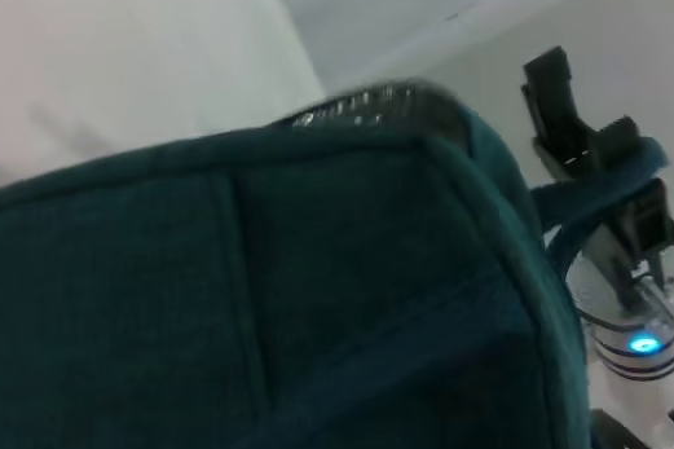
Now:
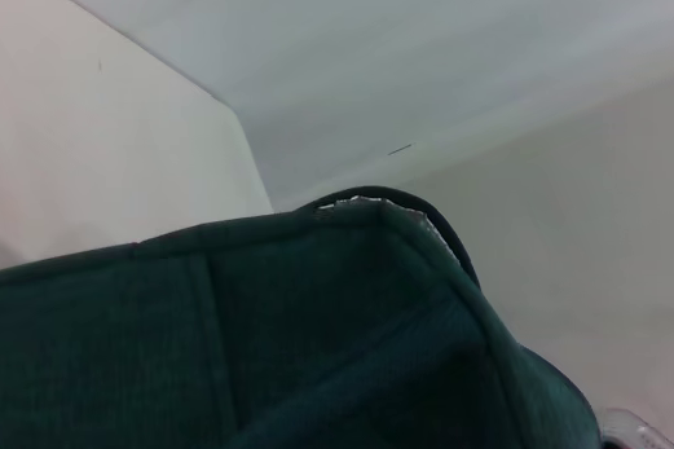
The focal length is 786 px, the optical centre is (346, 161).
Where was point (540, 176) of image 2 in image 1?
[606, 30]
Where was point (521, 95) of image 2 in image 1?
out of view
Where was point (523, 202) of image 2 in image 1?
[588, 59]
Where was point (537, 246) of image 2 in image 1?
[604, 103]
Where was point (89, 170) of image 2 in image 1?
[125, 74]
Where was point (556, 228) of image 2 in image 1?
[624, 83]
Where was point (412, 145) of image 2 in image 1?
[466, 11]
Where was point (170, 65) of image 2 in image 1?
out of view
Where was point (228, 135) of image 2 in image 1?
[270, 21]
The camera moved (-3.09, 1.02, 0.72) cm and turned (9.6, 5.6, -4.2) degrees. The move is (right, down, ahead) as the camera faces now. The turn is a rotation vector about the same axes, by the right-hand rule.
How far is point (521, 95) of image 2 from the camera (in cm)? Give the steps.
In image 1: out of view, so can't triangulate
Depth ≈ 117.7 cm
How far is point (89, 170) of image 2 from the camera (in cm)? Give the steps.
In image 1: (125, 74)
Lens distortion: small
With the camera's turn undone = (125, 74) rotated by (-9.6, -5.6, 4.2) degrees = (43, 186)
Shift in x = 43 - 89 = -46 px
Pixels from centre = 43 - 346 = -303 px
Depth = (focal length · move right - pixels from centre · move ahead) / shift = (786 · (-3.09) - (-303) · 0.72) / (-46) = (-2428.74 - (-218.16)) / (-46) = -2210.58 / (-46) = 48.1 cm
